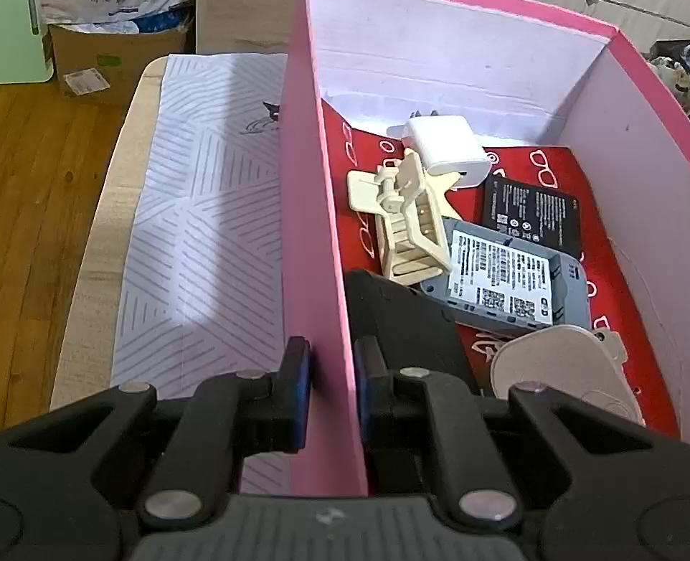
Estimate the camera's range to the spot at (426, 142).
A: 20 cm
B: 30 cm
B
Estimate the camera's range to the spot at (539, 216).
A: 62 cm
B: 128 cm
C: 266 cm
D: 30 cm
D
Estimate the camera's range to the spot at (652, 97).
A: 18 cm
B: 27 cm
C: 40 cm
B
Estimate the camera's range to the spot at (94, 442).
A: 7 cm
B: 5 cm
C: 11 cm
A
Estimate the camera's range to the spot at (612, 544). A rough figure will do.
5 cm
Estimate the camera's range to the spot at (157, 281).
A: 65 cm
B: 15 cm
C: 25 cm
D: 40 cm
C
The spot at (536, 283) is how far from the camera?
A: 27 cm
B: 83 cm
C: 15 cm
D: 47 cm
A
